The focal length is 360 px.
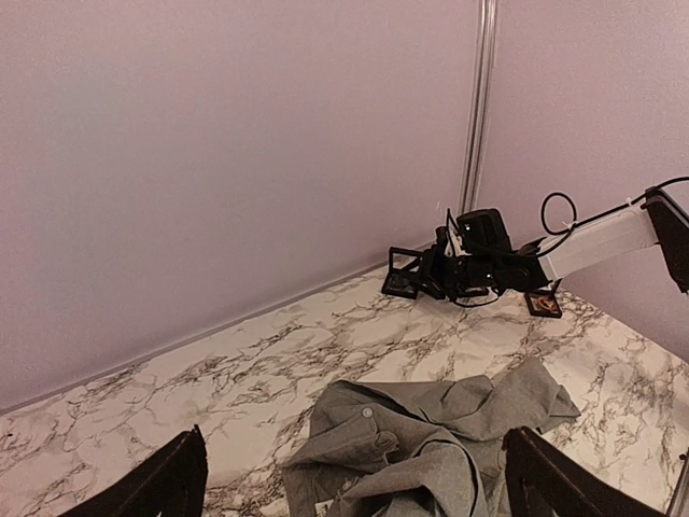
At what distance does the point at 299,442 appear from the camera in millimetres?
428

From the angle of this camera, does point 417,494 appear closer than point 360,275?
Yes

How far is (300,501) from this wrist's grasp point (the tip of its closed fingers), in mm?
338

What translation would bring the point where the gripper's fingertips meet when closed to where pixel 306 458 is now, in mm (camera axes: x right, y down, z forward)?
(-54, 170, 286)

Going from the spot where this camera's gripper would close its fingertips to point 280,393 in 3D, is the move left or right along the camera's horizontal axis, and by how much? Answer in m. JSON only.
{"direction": "left", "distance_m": 0.104}

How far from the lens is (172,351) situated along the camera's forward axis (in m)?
0.553

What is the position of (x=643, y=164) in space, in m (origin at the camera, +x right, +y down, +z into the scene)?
(0.572, -0.199, 0.535)

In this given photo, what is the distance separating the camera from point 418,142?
74.5 centimetres

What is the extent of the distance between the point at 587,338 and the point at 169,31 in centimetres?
85.5

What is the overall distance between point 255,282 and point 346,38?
1.516 feet

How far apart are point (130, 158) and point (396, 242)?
59.3cm

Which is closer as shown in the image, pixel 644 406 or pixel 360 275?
pixel 644 406

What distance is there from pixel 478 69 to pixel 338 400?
77.6 cm

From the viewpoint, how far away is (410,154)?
74.6 centimetres

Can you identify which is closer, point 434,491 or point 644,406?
point 434,491

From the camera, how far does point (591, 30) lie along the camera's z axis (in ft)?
1.695

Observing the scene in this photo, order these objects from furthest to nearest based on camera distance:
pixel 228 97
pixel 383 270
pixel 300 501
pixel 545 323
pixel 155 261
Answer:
pixel 383 270
pixel 545 323
pixel 155 261
pixel 228 97
pixel 300 501

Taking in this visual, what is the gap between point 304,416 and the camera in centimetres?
46.4

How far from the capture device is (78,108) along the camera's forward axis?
0.347 metres

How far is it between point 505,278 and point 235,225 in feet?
1.421

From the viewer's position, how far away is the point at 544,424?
428 millimetres

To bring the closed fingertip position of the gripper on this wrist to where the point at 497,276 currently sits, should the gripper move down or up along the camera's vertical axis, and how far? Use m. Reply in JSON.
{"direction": "up", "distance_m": 0.037}

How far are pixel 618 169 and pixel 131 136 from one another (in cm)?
86.0

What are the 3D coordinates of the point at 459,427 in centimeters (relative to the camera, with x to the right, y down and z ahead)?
(13.5, 20.2, 41.2)

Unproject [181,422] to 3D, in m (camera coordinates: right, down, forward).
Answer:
(-0.237, 0.219, 0.436)

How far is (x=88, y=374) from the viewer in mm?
485

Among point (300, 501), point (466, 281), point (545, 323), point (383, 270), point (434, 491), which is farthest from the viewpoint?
point (383, 270)
